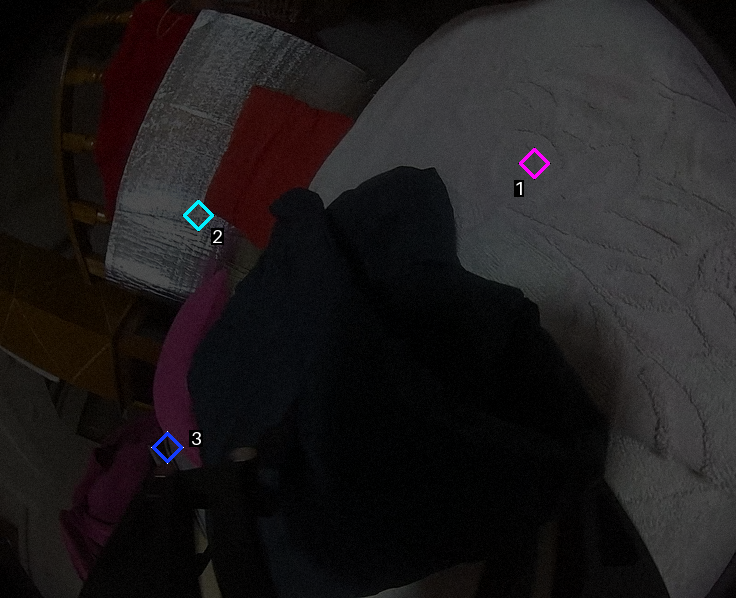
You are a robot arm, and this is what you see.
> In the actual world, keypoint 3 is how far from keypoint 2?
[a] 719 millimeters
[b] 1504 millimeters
a
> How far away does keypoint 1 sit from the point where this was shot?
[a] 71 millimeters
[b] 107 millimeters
b
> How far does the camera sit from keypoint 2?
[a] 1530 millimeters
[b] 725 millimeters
b
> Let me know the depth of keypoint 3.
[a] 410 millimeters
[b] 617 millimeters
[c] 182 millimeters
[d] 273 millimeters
b
